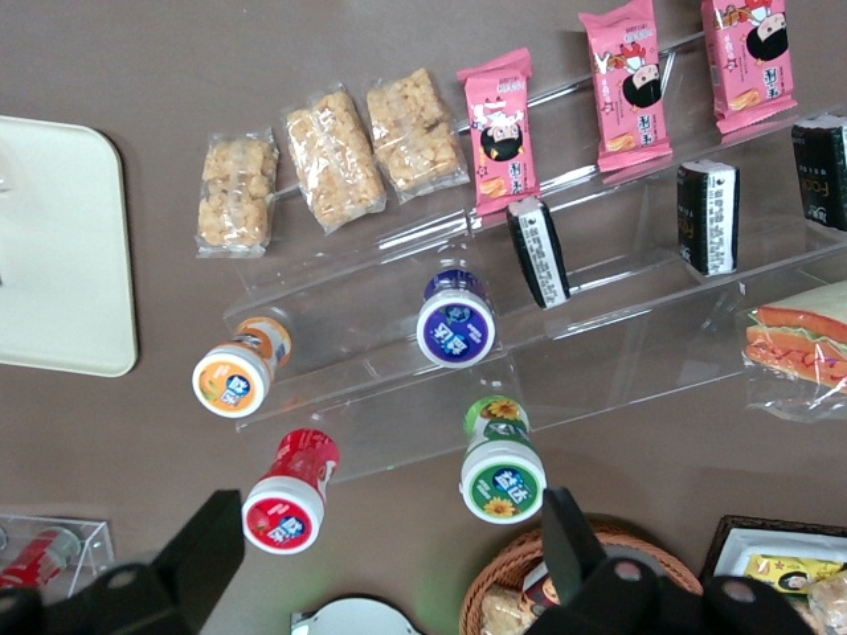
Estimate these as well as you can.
In which direction, rightward or leftward from the camera, would a sideways sweep of the blue bottle at <455, 320> bring it into contact with the red bottle at <291, 496>?
[1] rightward
[2] leftward
2

Suppose the picture is mirrored left-to-right. Is the orange bottle at <238, 369> then to the left or right of the blue bottle at <455, 320>?
[1] right
[2] left
1

Once the picture is rotated 180 degrees, which would have the smaller top-origin y pixel value, the orange bottle at <238, 369> or the red bottle at <291, 496>?
[1] the red bottle
[2] the orange bottle
1

